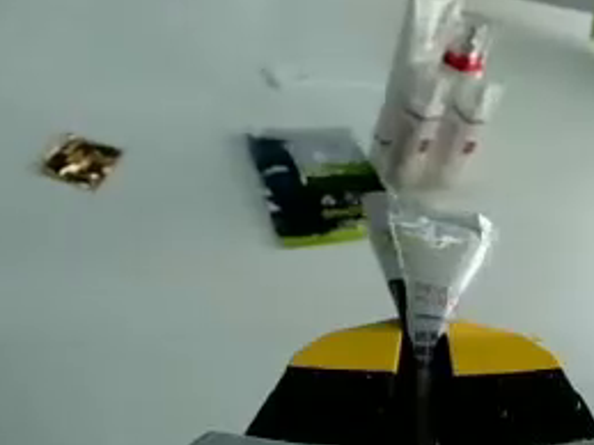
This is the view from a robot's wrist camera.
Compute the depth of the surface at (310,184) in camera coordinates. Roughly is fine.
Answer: approximately 44 centimeters
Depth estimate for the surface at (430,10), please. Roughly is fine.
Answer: approximately 37 centimeters
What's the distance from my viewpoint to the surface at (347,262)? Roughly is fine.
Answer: approximately 38 centimeters
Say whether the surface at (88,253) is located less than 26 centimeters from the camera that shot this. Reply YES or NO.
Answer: NO
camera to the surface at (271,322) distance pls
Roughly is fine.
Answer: approximately 33 centimeters
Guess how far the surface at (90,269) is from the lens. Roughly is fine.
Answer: approximately 33 centimeters
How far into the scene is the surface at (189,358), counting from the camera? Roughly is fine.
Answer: approximately 30 centimeters
